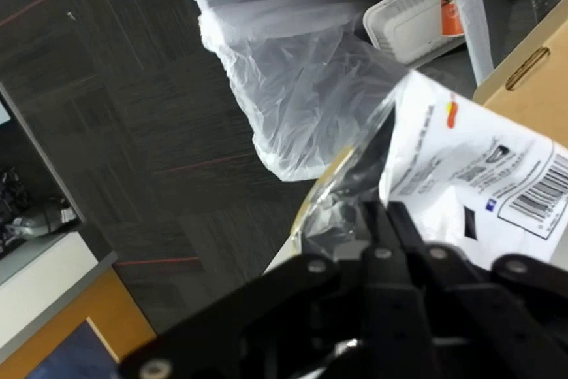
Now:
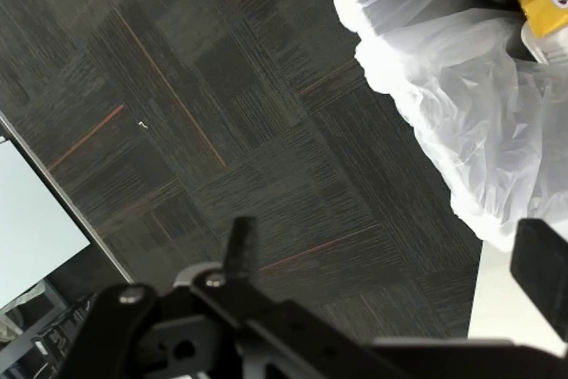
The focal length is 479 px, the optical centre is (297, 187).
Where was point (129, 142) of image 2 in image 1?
[56, 29]
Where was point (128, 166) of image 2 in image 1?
[54, 52]
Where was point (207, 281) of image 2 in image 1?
on the gripper
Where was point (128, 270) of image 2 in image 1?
[46, 151]
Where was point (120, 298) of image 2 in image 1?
on the gripper
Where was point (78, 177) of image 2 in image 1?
[4, 52]
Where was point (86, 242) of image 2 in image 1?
[7, 117]
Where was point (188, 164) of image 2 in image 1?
[111, 63]
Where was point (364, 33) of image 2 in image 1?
[201, 4]
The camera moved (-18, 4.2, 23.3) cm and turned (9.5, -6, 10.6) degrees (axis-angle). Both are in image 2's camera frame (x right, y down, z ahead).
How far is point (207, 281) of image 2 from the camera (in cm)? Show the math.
In image 1: it moves with the camera, so can't triangulate
Depth by eye: about 11.3 cm
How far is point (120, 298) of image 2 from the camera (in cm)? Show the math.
In image 1: it moves with the camera, so can't triangulate
Depth by eye: about 10.5 cm
